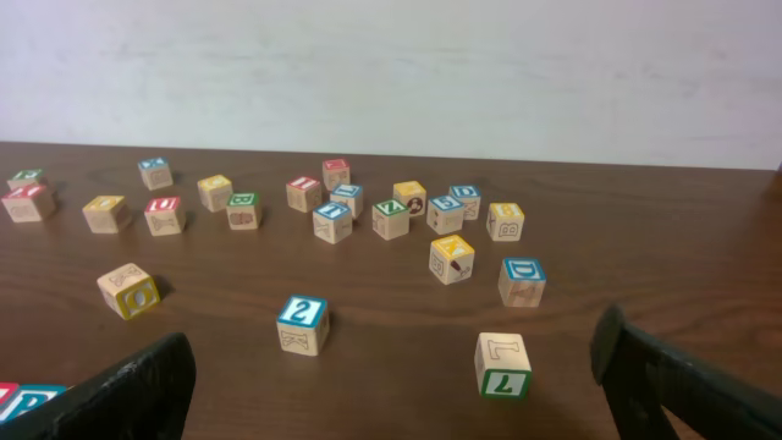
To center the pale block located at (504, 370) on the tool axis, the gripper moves 7 centimetres right and 12 centimetres down.
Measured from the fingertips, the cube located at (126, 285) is 30 centimetres away.
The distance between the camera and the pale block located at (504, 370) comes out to 25 centimetres.
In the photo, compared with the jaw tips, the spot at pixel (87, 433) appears lower.
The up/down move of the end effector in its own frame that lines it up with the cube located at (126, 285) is 11 centimetres down.
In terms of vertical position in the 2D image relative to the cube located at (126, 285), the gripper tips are further down.
